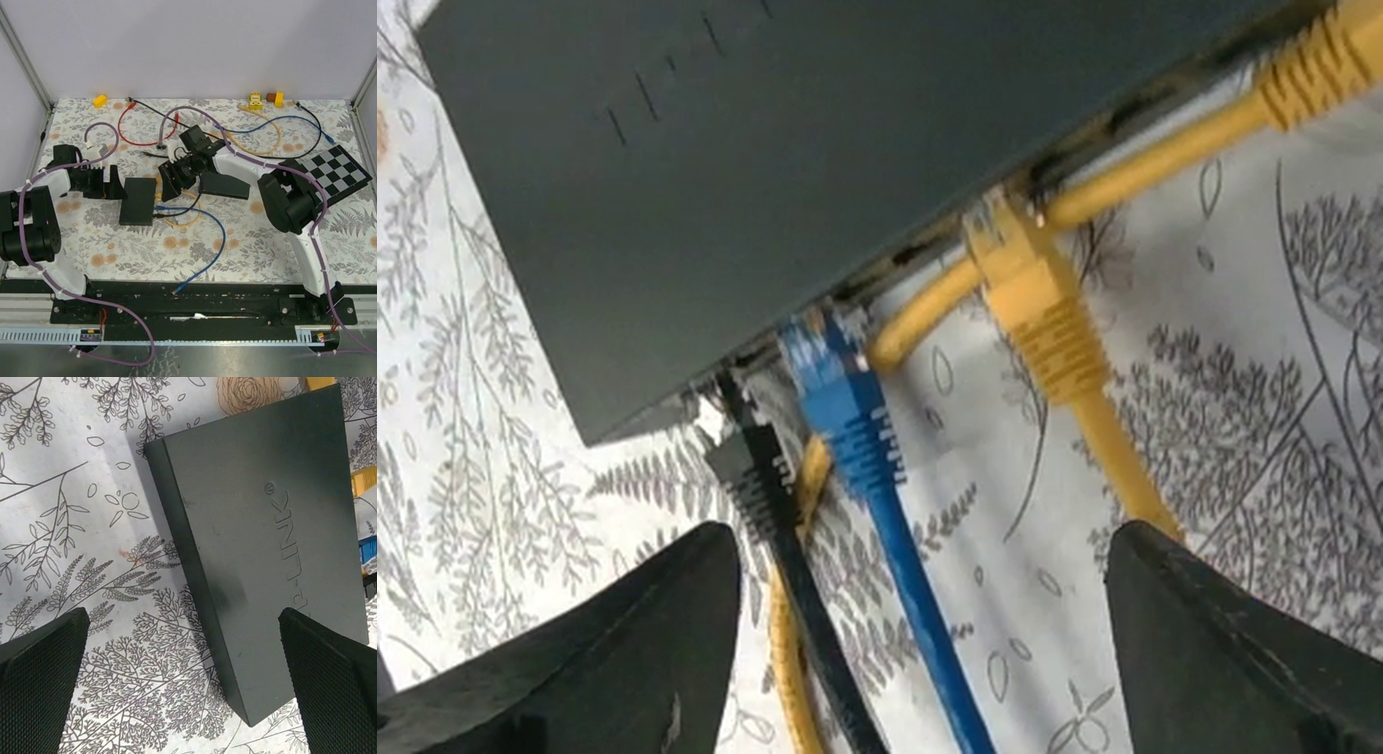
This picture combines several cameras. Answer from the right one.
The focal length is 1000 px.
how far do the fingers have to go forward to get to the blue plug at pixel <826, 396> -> Still 1.5 inches.
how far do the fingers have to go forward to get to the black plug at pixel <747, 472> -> Still 1.4 inches.
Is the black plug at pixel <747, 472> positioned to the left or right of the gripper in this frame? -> Left!
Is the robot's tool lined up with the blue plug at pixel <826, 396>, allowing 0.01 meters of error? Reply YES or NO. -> NO
